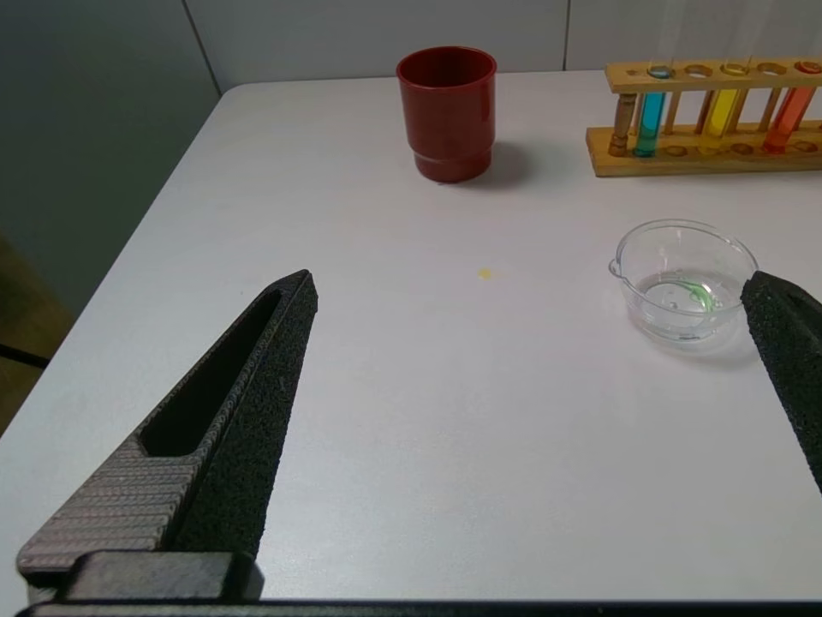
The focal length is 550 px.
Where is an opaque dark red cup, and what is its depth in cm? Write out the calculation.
Pixel: (454, 142)
Edges: (446, 46), (446, 182)
Apparent span = 182 - 46 = 136 px
True span ≈ 11.6 cm
Distance from the camera = focal length × true span / apparent span = 550 × 11.6 / 136 = 46.9 cm
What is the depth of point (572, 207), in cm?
45.8
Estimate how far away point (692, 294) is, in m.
0.384
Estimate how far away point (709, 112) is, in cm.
48.1
